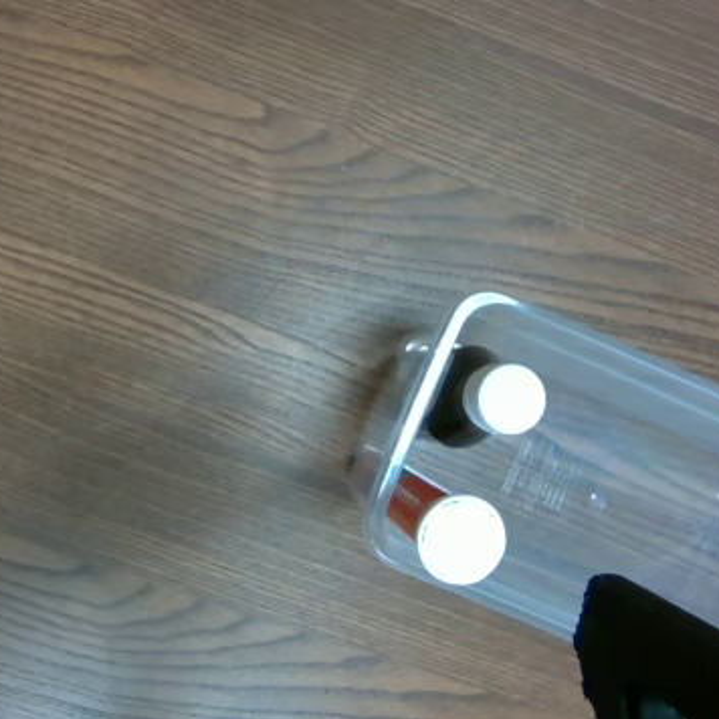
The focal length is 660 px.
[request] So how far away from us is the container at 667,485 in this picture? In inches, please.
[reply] 15.8 inches.
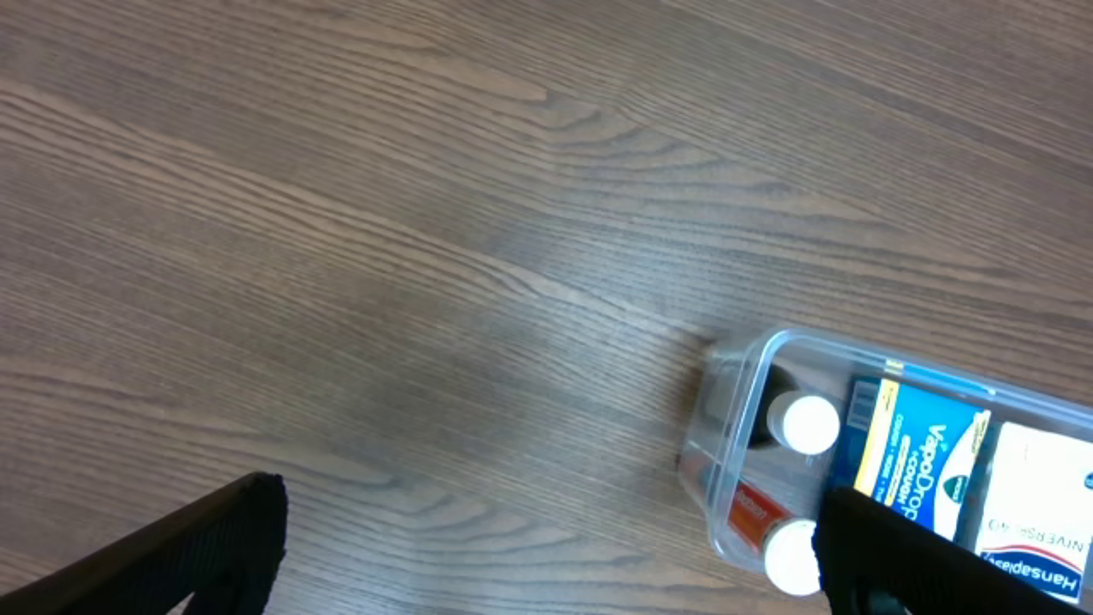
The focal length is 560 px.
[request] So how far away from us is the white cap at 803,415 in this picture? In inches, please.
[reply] 10.9 inches.
